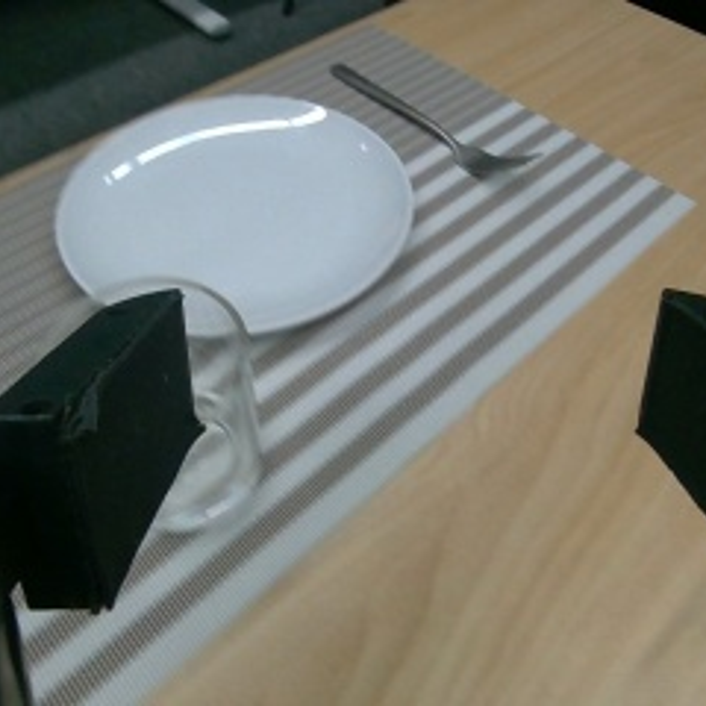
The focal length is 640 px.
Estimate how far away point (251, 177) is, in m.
0.401
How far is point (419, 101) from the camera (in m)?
0.468
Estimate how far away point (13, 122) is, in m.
1.536
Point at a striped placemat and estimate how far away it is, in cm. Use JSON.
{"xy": [525, 251], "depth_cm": 38.1}
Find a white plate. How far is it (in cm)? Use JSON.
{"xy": [239, 207], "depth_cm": 38.6}
